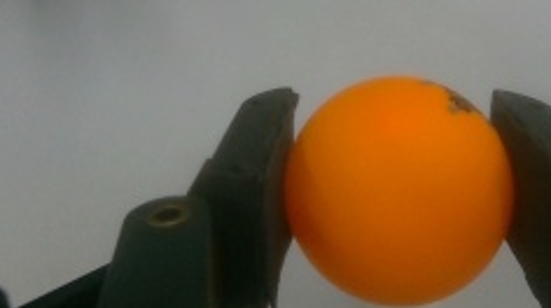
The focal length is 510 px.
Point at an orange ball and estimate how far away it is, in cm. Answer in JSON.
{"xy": [398, 185], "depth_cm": 7.4}
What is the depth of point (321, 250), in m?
0.079
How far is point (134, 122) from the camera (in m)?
0.195
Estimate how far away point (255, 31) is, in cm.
21.9
